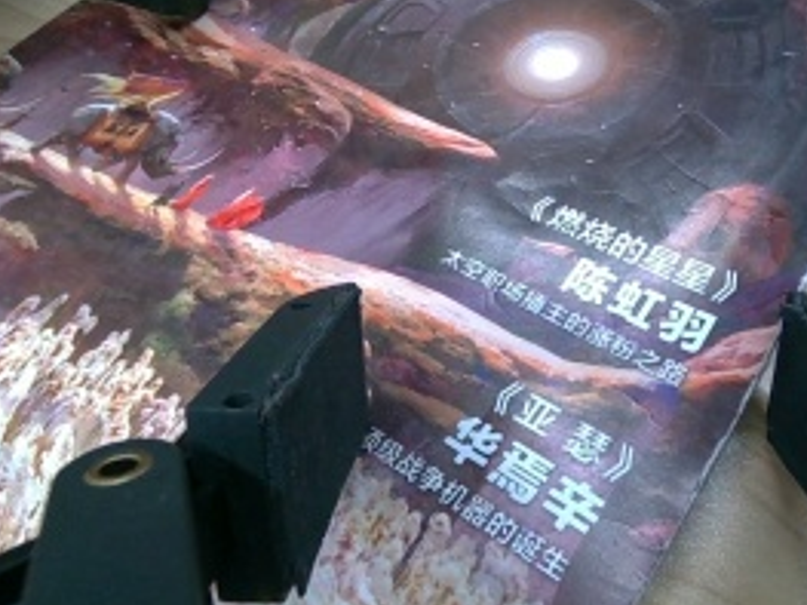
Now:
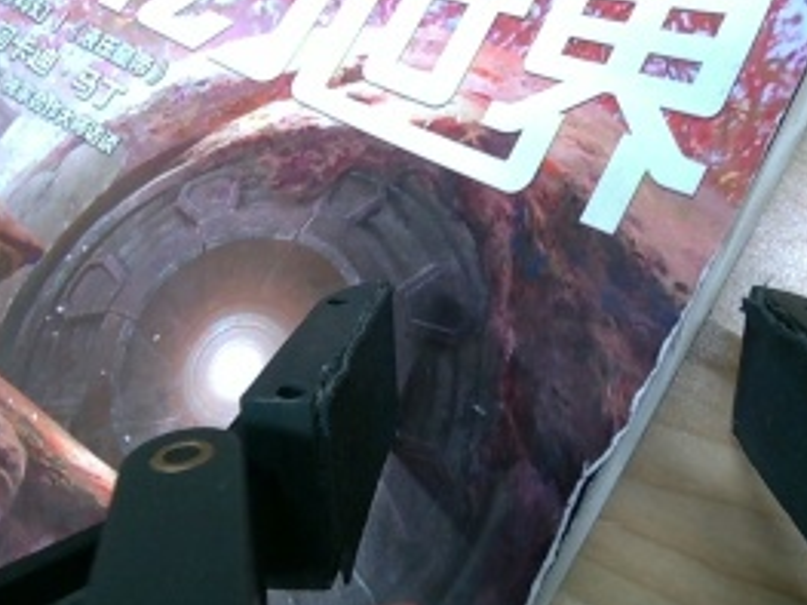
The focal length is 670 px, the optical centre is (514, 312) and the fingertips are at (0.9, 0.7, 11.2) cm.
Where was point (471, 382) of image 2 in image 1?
[777, 41]
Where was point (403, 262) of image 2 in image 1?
out of view
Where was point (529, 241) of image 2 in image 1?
out of view
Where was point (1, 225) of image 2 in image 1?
out of view
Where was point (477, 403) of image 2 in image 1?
[786, 51]
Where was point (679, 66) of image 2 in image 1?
out of view
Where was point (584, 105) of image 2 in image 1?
out of view
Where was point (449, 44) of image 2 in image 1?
out of view
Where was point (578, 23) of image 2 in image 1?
out of view
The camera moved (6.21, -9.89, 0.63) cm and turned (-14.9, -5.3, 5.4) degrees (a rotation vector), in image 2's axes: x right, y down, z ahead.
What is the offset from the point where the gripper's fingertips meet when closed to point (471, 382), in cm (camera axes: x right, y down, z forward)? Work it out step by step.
Same point in image 1: (777, 41)
Lens distortion: small
With the camera's turn undone = (777, 41) rotated by (14.9, 5.3, -5.4) degrees = (862, -245)
Disparity in y = -245 − 382 = -627 px
Pixels from centre = -245 − 312 = -557 px
Depth = (focal length × move down − pixels from centre × move ahead) / disparity = (670 × (-9.89) − (-557) × 0.63) / (-627) = (-6626.3 − (-350.91)) / (-627) = -6275.39 / (-627) = 10.0 cm
Right of the camera = (x − centre x) × depth / focal length = (471 − 514) × 10.0 / 670 = -0.6 cm
Down from the camera = (y − centre y) × depth / focal length = (382 − 312) × 10.0 / 670 = 1.0 cm
From the fingertips = (right, down, depth) − fingertips = (-0.6, 1.0, 10.0) − (0.9, 0.7, 11.2) = (-1.5, 0.3, -1.2) cm
If I closed now, would that point be between the fingertips? yes
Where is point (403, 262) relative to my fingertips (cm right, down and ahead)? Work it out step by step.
Same point in image 1: out of view, so can't triangulate
Depth by eye ≈ 10.8 cm
Right of the camera = (x − centre x) × depth / focal length = (403 − 514) × 10.8 / 670 = -1.8 cm
Down from the camera = (y − centre y) × depth / focal length = (262 − 312) × 10.8 / 670 = -0.8 cm
From the fingertips = (right, down, depth) − fingertips = (-1.8, -0.8, 10.8) − (0.9, 0.7, 11.2) = (-2.7, -1.5, -0.4) cm
If I closed now, would that point be between the fingertips? maybe
